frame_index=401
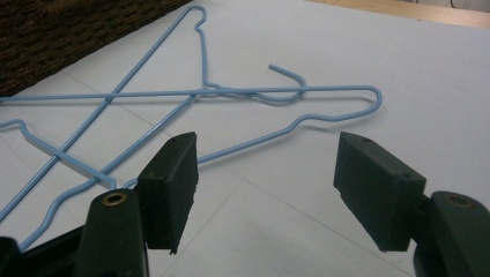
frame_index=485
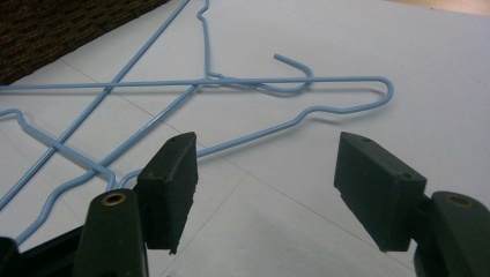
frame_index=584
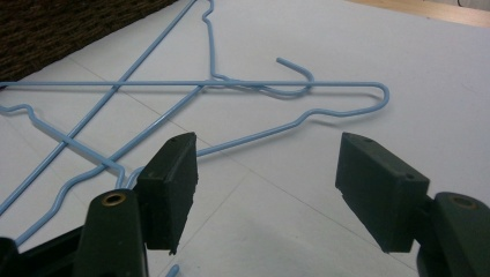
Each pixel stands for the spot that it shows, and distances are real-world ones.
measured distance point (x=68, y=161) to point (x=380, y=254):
9.3in
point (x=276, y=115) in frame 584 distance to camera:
8.7in
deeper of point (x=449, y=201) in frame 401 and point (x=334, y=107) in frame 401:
Point (x=334, y=107) in frame 401
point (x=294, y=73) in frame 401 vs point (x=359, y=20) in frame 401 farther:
Point (x=359, y=20) in frame 401
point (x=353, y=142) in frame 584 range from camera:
3.5in
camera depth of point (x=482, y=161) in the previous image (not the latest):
6.5in
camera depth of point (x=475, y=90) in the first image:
8.6in
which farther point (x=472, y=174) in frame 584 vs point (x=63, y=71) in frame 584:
Point (x=63, y=71) in frame 584
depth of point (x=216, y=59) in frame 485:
10.6in
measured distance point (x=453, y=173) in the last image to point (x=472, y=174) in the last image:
0.5in
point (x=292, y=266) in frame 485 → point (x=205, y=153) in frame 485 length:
3.8in
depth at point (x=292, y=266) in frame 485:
5.4in
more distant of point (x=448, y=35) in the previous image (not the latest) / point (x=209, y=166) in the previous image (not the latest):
Point (x=448, y=35) in the previous image (not the latest)
